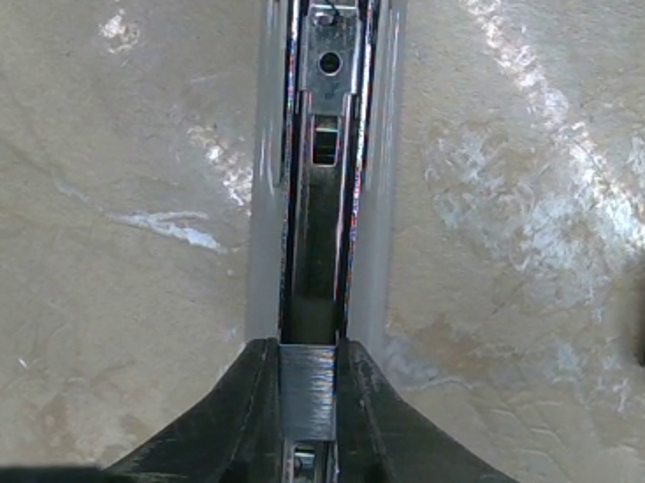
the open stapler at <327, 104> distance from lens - 14.3 cm
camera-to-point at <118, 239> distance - 17.8 cm
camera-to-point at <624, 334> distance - 18.1 cm
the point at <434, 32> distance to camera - 16.0 cm
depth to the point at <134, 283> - 18.2 cm
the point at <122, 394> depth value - 19.2 cm
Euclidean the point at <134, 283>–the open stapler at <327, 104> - 7.5 cm
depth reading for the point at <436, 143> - 16.8 cm
